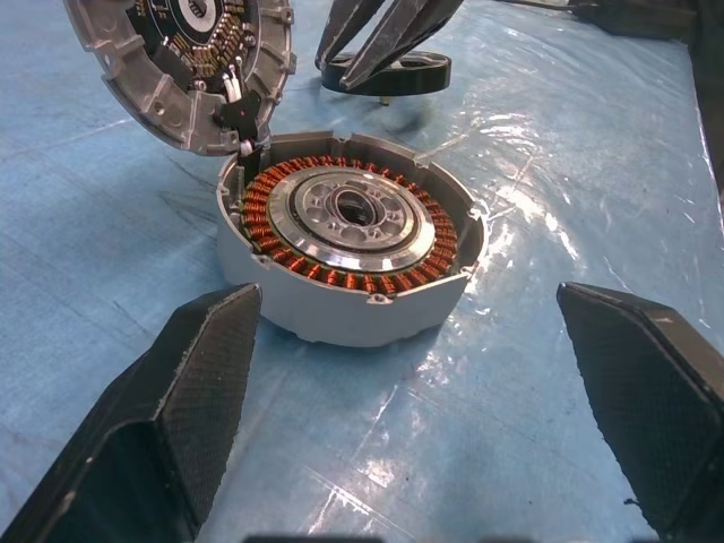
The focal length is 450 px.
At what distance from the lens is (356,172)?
0.172 m

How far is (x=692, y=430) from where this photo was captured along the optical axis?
6.3cm

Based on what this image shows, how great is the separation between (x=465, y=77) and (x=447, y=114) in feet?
0.278

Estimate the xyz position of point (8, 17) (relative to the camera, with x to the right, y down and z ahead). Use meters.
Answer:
(-0.219, -0.157, 0.272)

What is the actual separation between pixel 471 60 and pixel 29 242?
0.382 m

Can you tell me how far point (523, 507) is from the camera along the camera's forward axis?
132 millimetres

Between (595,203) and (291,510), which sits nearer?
(291,510)

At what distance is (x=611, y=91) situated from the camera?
43.8 centimetres

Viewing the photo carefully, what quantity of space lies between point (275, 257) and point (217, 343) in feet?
0.186

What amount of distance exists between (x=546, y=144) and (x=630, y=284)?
137 mm

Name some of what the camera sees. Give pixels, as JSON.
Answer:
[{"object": "dark spoked rotor", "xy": [390, 76]}]

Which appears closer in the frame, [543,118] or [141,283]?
[141,283]

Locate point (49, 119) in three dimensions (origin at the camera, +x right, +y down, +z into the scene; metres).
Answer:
(-0.147, -0.072, 0.206)

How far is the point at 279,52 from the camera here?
0.535 ft

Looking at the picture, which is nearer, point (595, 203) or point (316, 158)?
point (316, 158)

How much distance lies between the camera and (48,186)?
0.174 m

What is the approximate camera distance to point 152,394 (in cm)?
6.2

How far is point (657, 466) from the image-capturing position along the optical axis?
70 mm
